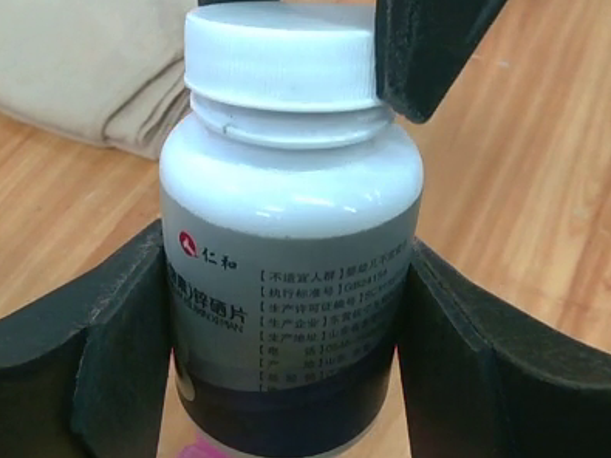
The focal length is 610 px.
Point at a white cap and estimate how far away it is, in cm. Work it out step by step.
Position in the image: (285, 56)
Edges: (184, 56), (373, 56)
Size in the image = 373 - 184 = 189 px
True size: about 3.1 cm
Depth = focal length * true size / size in the image = 610 * 3.1 / 189 = 10.0 cm
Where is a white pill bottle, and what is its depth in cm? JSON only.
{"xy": [291, 177], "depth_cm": 9.9}
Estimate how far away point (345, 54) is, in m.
0.092
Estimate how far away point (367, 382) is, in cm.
12.0
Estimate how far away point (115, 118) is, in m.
0.311
